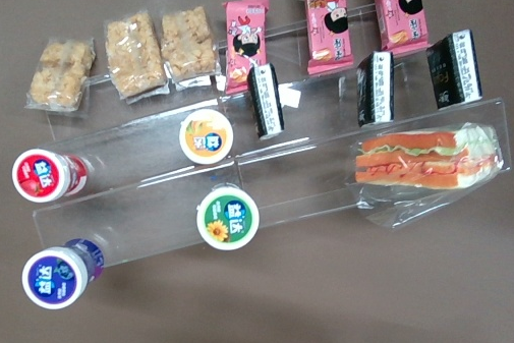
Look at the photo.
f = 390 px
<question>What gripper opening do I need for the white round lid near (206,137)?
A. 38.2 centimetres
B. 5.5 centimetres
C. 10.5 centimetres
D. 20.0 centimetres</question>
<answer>B</answer>
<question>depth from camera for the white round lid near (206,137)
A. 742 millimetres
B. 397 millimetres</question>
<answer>B</answer>
